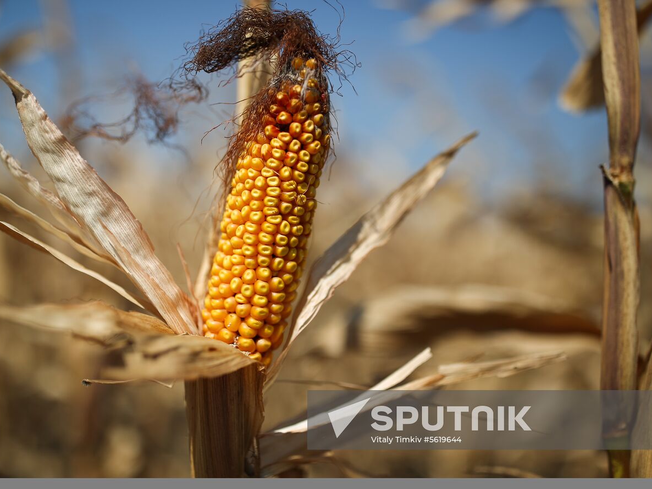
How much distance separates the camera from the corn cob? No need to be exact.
12 in.
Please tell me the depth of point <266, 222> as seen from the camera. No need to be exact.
12 in.
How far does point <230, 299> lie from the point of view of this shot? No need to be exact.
12 in.
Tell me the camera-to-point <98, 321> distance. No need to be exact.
10 in.
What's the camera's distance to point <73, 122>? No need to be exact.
17 in.
